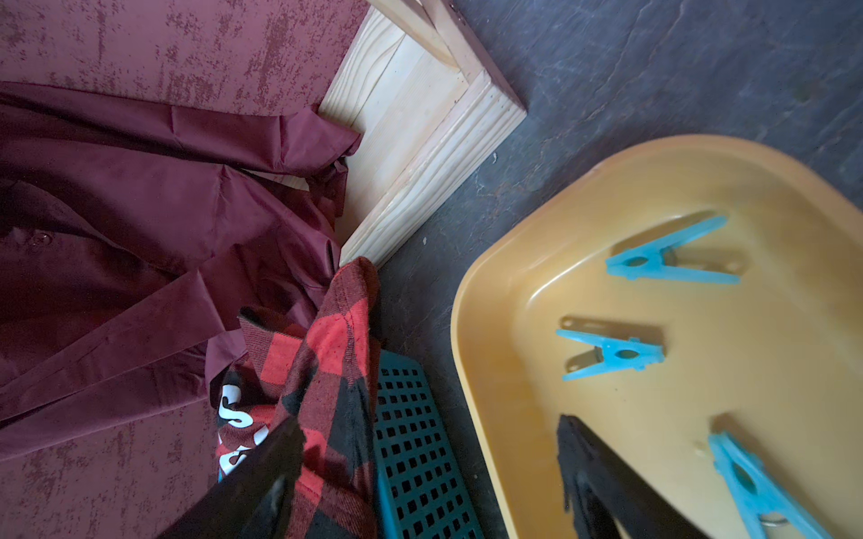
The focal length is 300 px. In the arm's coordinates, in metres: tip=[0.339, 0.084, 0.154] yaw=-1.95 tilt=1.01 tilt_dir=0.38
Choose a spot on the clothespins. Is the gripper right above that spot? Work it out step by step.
Clothespins: at (612, 353)
Going straight down, the gripper lands at: (595, 384)
Offset right in the image ≈ 0.014 m
Offset up in the image ≈ 0.019 m
Image right, in the arm's axes = (cos(yaw), sin(yaw)) = (cos(-1.95), sin(-1.95)) = (-0.370, -0.929)
Image up, in the arm's axes = (-sin(yaw), cos(yaw)) = (0.929, -0.370)
Move = offset right · image right + offset up · image up = 0.014 · (-0.370, -0.929) + 0.019 · (0.929, -0.370) = (0.012, -0.020) m
Target = tip + move = (0.339, 0.084) + (0.012, -0.020) = (0.351, 0.064) m
Distance to move = √(0.012² + (-0.020)²) = 0.023 m
Lined up (within 0.02 m)? 0.023 ≥ 0.02, so no
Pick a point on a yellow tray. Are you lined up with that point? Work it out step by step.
Yellow tray: at (551, 279)
Going straight down, the gripper lands at: (595, 384)
Offset right in the image ≈ -0.021 m
Offset up in the image ≈ 0.063 m
Image right, in the arm's axes = (cos(yaw), sin(yaw)) = (cos(-1.95), sin(-1.95)) = (-0.370, -0.929)
Image up, in the arm's axes = (-sin(yaw), cos(yaw)) = (0.929, -0.370)
Move = offset right · image right + offset up · image up = -0.021 · (-0.370, -0.929) + 0.063 · (0.929, -0.370) = (0.066, -0.004) m
Target = tip + move = (0.339, 0.084) + (0.066, -0.004) = (0.405, 0.080) m
Distance to move = √(0.066² + (-0.004)²) = 0.066 m
Lined up (within 0.02 m)? 0.066 ≥ 0.02, so no
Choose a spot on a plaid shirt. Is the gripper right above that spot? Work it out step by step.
Plaid shirt: at (335, 335)
Going straight down, the gripper lands at: (595, 384)
Offset right in the image ≈ -0.108 m
Offset up in the image ≈ 0.026 m
Image right, in the arm's axes = (cos(yaw), sin(yaw)) = (cos(-1.95), sin(-1.95)) = (-0.370, -0.929)
Image up, in the arm's axes = (-sin(yaw), cos(yaw)) = (0.929, -0.370)
Move = offset right · image right + offset up · image up = -0.108 · (-0.370, -0.929) + 0.026 · (0.929, -0.370) = (0.064, 0.091) m
Target = tip + move = (0.339, 0.084) + (0.064, 0.091) = (0.403, 0.175) m
Distance to move = √(0.064² + 0.091²) = 0.111 m
Lined up (within 0.02 m)? 0.111 ≥ 0.02, so no
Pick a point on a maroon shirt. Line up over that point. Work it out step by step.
Maroon shirt: at (140, 196)
Going straight down, the gripper lands at: (595, 384)
Offset right in the image ≈ -0.386 m
Offset up in the image ≈ 0.167 m
Image right, in the arm's axes = (cos(yaw), sin(yaw)) = (cos(-1.95), sin(-1.95)) = (-0.370, -0.929)
Image up, in the arm's axes = (-sin(yaw), cos(yaw)) = (0.929, -0.370)
Move = offset right · image right + offset up · image up = -0.386 · (-0.370, -0.929) + 0.167 · (0.929, -0.370) = (0.298, 0.297) m
Target = tip + move = (0.339, 0.084) + (0.298, 0.297) = (0.637, 0.381) m
Distance to move = √(0.298² + 0.297²) = 0.421 m
Lined up before the move (within 0.02 m)? 0.421 ≥ 0.02, so no
